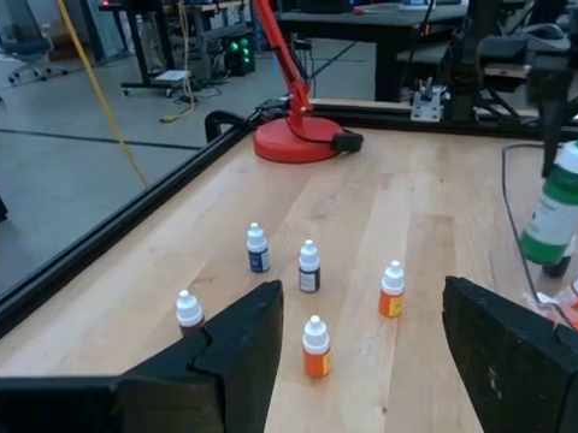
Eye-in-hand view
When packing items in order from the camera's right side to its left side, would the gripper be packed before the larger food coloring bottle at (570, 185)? No
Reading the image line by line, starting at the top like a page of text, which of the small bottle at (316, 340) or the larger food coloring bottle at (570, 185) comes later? The small bottle
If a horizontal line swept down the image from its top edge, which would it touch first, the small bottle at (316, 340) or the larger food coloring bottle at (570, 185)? The larger food coloring bottle
